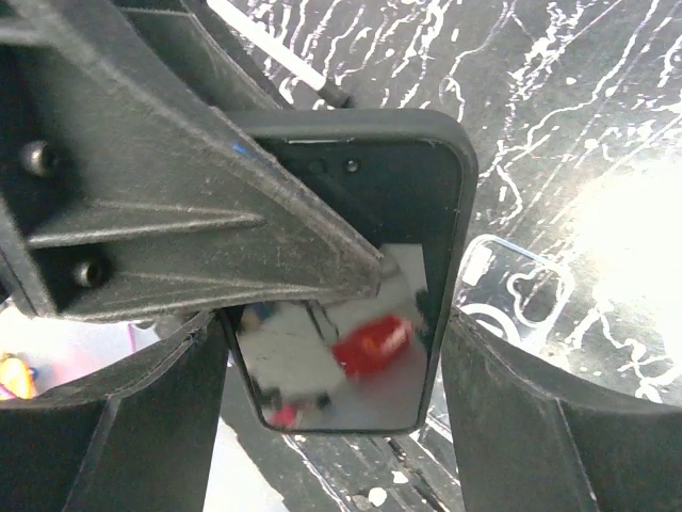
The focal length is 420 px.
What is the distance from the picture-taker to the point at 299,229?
95 mm

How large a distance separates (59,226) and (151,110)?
0.036 metres

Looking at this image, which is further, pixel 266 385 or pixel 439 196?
pixel 266 385

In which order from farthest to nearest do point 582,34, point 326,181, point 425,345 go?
point 582,34, point 425,345, point 326,181

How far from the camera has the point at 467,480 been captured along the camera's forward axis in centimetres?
11.4

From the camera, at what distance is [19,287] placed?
9.1 cm

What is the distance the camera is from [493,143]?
1.043 ft

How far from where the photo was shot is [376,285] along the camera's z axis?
0.349 feet

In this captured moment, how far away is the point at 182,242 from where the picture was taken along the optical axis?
0.099 m

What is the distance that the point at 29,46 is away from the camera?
0.070 metres

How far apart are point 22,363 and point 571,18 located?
2.760ft

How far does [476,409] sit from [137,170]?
9.7 centimetres

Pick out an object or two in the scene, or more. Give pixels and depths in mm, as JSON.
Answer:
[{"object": "black case", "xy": [456, 212], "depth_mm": 104}, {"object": "phone", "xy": [409, 224], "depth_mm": 107}]

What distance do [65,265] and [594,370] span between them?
0.985 feet

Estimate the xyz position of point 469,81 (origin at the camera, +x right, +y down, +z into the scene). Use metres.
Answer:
(0.102, -0.142, 0.331)

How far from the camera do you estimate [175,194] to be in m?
0.091

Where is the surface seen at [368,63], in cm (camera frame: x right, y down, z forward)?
(2.5, -18.2, 38.4)

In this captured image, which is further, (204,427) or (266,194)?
(204,427)
